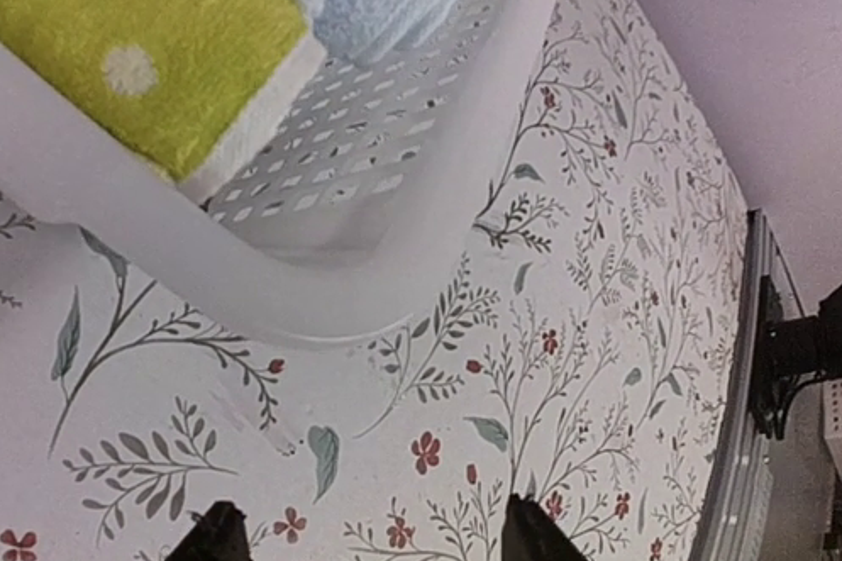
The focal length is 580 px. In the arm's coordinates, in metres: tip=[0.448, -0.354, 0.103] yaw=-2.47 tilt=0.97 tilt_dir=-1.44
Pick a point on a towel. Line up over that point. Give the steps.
Towel: pixel (139, 11)
Where the gripper would land: (192, 480)
Gap right in the picture ≈ -0.053 m
Gap up in the picture ≈ 0.087 m
Picture right, in the arm's axes = (cos(yaw), sin(yaw)) = (cos(-2.47), sin(-2.47)) = (-0.783, -0.622)
Picture up, in the arm's axes = (-sin(yaw), cos(yaw)) = (0.622, -0.783)
Move = gap right × picture right + gap up × picture up = -0.053 × (-0.783, -0.622) + 0.087 × (0.622, -0.783) = (0.096, -0.035) m
New position = tip + move = (0.448, -0.354) + (0.096, -0.035) = (0.544, -0.389) m
Length of the move = √(0.096² + (-0.035)²) = 0.102 m
Already lined up (within 0.02 m)? 0.102 ≥ 0.02, so no
